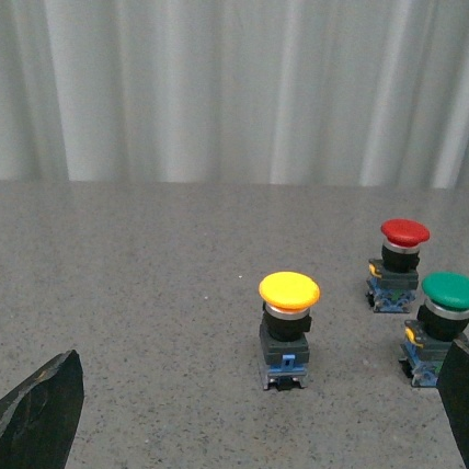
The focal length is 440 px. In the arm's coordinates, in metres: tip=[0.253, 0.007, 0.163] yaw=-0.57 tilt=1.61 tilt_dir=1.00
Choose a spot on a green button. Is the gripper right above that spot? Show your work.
Green button: at (454, 290)
Spot straight below the gripper: below the picture
Error right in the picture ≈ 0.147 m
Error up in the picture ≈ 0.160 m
Picture right, in the arm's axes = (cos(yaw), sin(yaw)) = (cos(-0.57), sin(-0.57)) = (0.842, -0.540)
Picture up, in the arm's axes = (-sin(yaw), cos(yaw)) = (0.540, 0.842)
Move = error right × picture right + error up × picture up = 0.147 × (0.842, -0.540) + 0.160 × (0.540, 0.842) = (0.210, 0.055) m
Goal = tip + move = (0.253, 0.007) + (0.210, 0.055) = (0.463, 0.062) m
Length of the move = √(0.210² + 0.055²) = 0.217 m
Lined up (within 0.02 m)? 0.217 ≥ 0.02, so no
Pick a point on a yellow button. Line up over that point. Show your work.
Yellow button: at (288, 290)
Spot straight below the gripper: below the picture
Error right in the picture ≈ 0.040 m
Error up in the picture ≈ 0.160 m
Picture right, in the arm's axes = (cos(yaw), sin(yaw)) = (cos(-0.57), sin(-0.57)) = (0.842, -0.540)
Picture up, in the arm's axes = (-sin(yaw), cos(yaw)) = (0.540, 0.842)
Move = error right × picture right + error up × picture up = 0.040 × (0.842, -0.540) + 0.160 × (0.540, 0.842) = (0.120, 0.113) m
Goal = tip + move = (0.253, 0.007) + (0.120, 0.113) = (0.373, 0.120) m
Length of the move = √(0.120² + 0.113²) = 0.165 m
Already lined up (within 0.02 m)? 0.165 ≥ 0.02, so no
